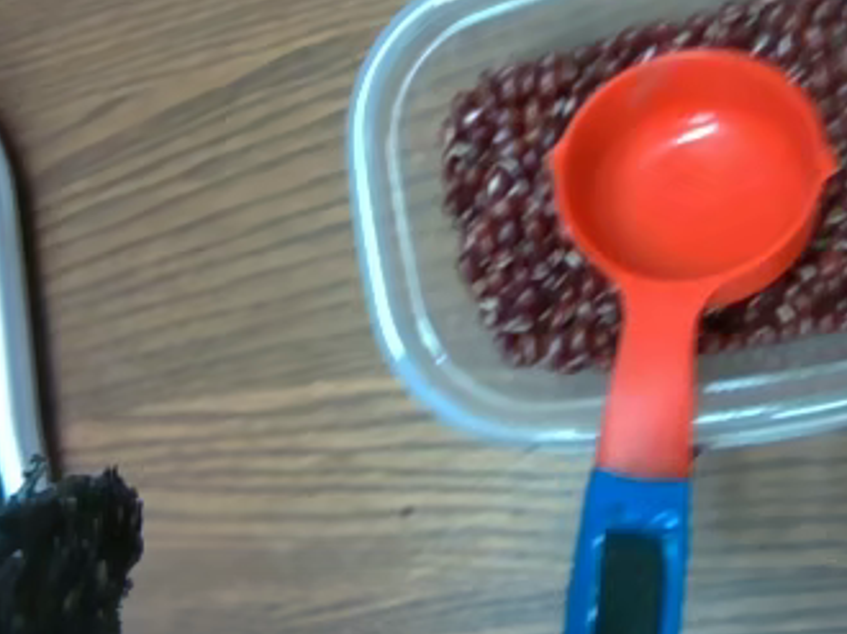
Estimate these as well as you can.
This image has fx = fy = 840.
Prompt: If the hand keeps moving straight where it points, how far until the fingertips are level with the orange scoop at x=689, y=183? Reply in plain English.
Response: Only counting the approach direction, the orange scoop at x=689, y=183 is forward of the fingertip plane by 0.136m.

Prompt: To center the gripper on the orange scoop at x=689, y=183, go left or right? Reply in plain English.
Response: The side of the gripper that the orange scoop at x=689, y=183 is on is the right.

